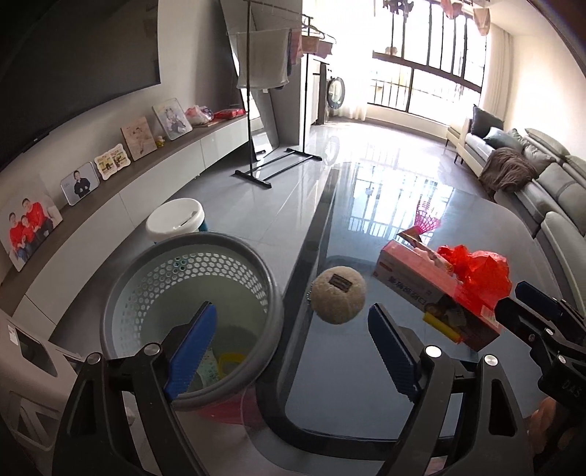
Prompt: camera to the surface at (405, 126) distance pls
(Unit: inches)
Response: approx. 106.8 in

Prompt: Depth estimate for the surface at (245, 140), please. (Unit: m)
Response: approx. 1.401 m

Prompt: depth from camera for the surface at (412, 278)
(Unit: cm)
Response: approx. 25.9 cm

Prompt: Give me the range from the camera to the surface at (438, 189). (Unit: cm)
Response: approx. 53.3 cm

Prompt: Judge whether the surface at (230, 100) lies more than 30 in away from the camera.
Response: yes

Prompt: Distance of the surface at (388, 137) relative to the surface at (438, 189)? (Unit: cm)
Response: approx. 236.9 cm

